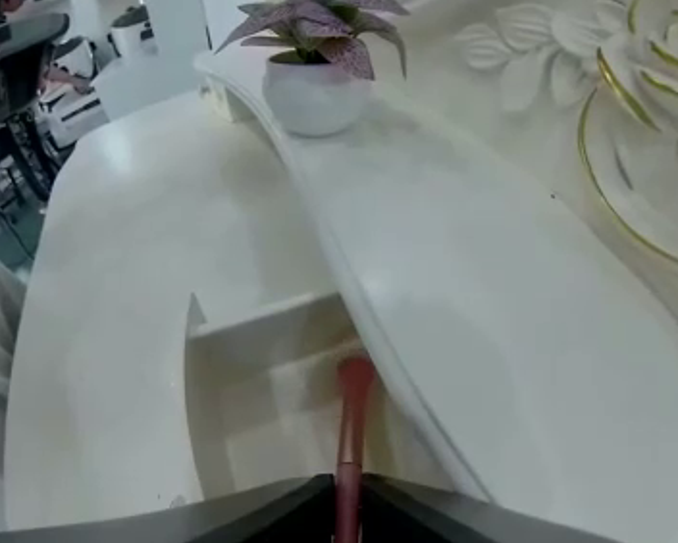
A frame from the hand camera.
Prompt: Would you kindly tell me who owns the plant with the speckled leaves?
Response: I'm sorry, but I can't tell from the photo who owns the plant.

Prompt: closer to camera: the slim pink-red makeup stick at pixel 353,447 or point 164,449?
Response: the slim pink-red makeup stick at pixel 353,447

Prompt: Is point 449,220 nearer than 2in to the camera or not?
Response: no

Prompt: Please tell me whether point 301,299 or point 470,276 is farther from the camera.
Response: point 301,299

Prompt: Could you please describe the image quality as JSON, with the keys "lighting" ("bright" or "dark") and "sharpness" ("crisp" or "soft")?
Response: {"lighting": "bright", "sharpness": "soft"}

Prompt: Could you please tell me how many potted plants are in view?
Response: There is one potted plant in view.

